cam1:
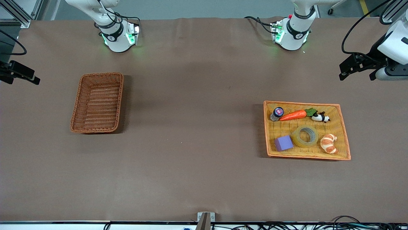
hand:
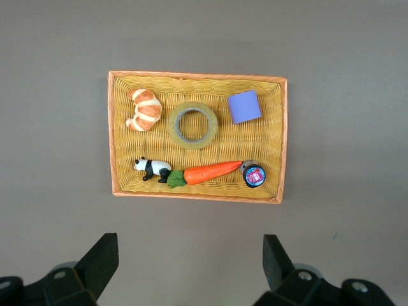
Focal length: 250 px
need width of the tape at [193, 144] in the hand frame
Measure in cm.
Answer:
11.0 cm
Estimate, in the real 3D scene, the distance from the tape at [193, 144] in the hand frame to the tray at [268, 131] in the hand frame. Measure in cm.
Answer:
18.4 cm
